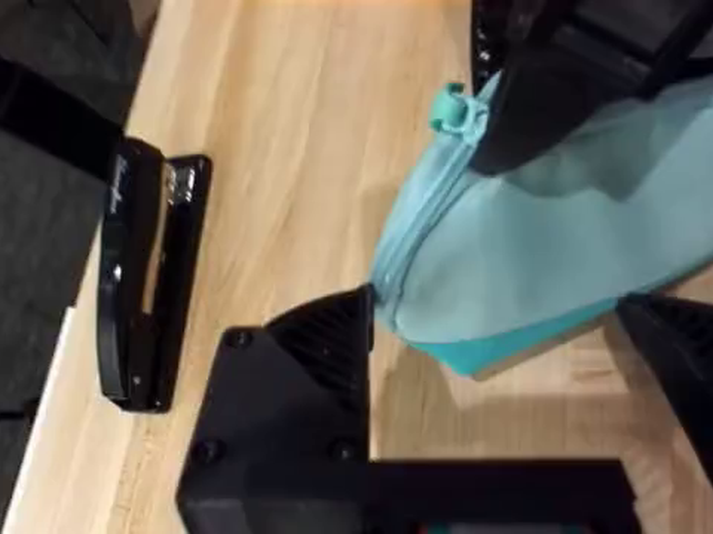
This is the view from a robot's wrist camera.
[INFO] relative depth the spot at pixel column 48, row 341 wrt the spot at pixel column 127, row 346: 133.7 cm
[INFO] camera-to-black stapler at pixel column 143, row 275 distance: 35.9 cm
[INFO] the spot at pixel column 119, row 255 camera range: 34.7 cm
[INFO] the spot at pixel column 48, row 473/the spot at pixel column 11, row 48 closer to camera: the spot at pixel column 48, row 473
